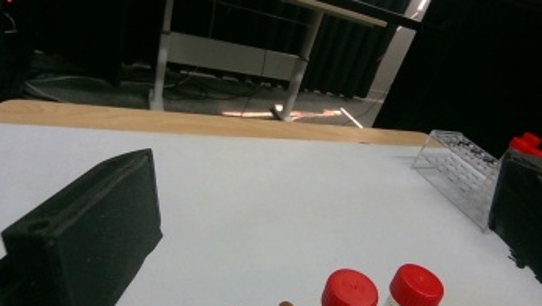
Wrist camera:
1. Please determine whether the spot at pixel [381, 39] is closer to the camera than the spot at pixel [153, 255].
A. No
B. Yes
A
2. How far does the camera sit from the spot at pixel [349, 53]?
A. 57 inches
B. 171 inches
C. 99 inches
C
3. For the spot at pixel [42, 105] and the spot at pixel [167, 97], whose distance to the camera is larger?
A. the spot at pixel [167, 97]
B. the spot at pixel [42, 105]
A
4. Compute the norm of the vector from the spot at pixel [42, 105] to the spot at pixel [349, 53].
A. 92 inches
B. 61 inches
A
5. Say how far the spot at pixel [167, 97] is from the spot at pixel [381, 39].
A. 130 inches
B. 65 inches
B
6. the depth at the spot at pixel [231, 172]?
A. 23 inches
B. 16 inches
B
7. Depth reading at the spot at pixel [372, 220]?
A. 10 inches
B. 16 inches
B
